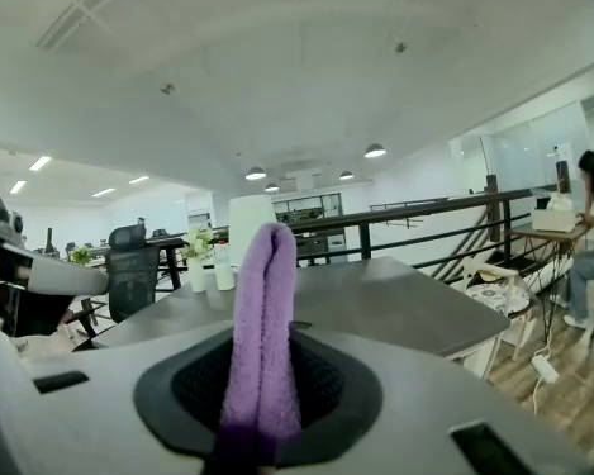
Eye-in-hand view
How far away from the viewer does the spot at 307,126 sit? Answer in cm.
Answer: 423.8 centimetres
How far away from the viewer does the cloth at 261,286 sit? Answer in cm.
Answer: 9.2 centimetres
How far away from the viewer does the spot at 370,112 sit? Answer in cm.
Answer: 393.9 centimetres
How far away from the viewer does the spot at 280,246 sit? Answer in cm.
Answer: 10.5 centimetres
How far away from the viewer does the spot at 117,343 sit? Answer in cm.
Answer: 38.1 centimetres
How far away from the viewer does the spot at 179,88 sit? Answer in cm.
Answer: 212.2 centimetres
